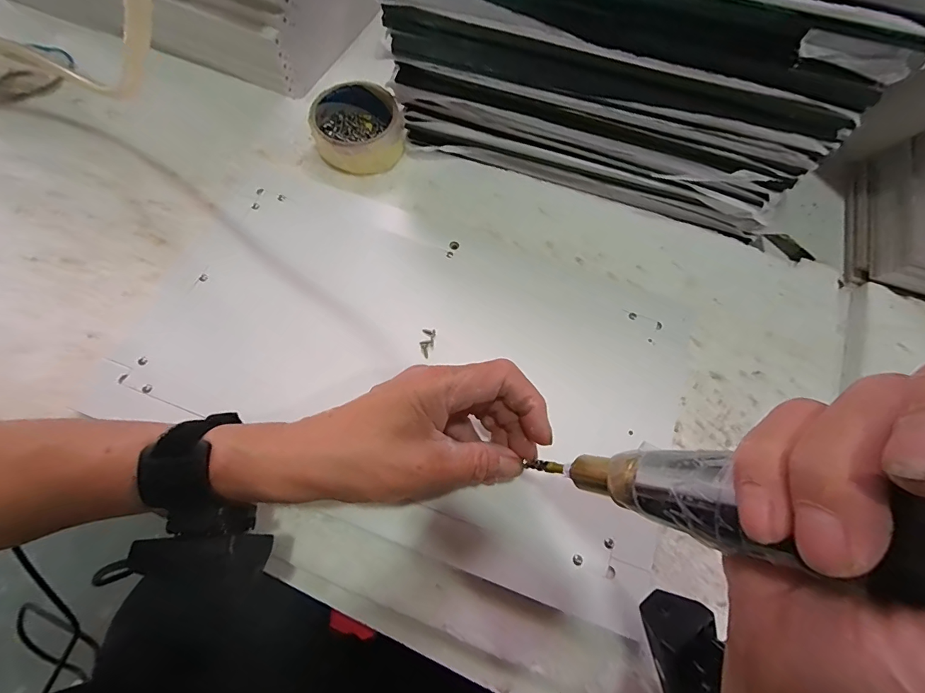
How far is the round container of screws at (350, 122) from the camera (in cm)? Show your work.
Edge pixels: (309, 127), (404, 127)
Real span ~ 9.3 cm
Apparent span = 404 - 309 = 95 px
Focal length ~ 410 px
Distance from the camera = focal length * real span / apparent span = 410 * 9.3 / 95 = 40.1 cm
